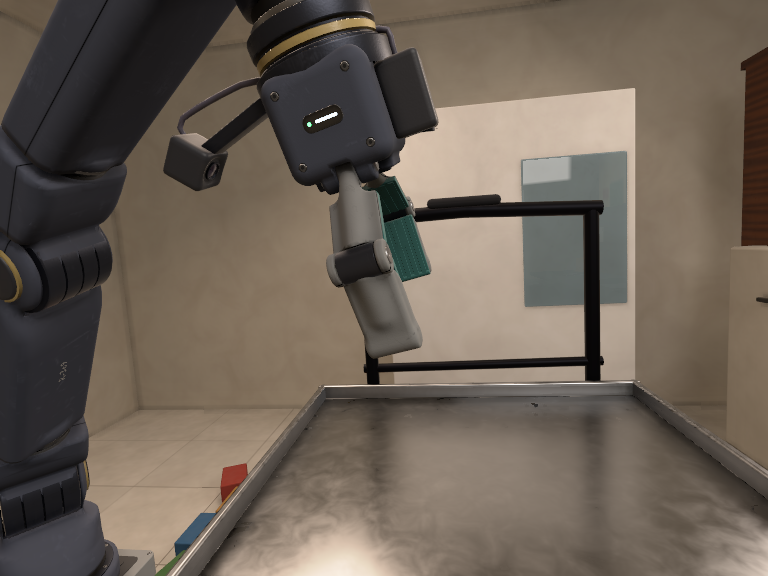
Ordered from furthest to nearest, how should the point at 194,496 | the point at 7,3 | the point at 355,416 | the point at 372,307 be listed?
the point at 7,3 → the point at 194,496 → the point at 355,416 → the point at 372,307

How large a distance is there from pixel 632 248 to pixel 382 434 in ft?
6.83

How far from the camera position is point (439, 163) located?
2561 mm

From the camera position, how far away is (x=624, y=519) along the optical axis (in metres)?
0.77

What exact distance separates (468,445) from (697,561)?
0.50 m

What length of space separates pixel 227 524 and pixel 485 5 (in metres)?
3.56

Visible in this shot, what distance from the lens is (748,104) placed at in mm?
2495

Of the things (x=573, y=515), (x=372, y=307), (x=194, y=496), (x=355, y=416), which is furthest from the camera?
(x=194, y=496)

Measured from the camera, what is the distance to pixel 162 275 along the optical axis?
368.6 centimetres

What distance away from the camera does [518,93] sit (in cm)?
315.2

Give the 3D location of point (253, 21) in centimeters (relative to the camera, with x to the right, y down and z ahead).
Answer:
(-6.1, -12.5, 19.4)

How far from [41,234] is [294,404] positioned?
11.767 ft

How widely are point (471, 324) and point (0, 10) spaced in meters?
3.76

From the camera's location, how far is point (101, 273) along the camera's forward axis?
1.099 feet

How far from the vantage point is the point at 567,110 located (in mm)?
2436

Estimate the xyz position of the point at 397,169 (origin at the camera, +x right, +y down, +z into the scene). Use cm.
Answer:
(8.5, -74.4, 259.7)

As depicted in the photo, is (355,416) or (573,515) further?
(355,416)

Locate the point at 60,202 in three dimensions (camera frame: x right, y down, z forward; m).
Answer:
(-0.209, -0.055, 0.268)

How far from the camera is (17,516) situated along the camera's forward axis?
434 millimetres

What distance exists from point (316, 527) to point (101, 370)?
3.48 m

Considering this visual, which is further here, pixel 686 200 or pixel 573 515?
pixel 686 200

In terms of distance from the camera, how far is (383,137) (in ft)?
0.60

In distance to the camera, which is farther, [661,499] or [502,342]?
[502,342]
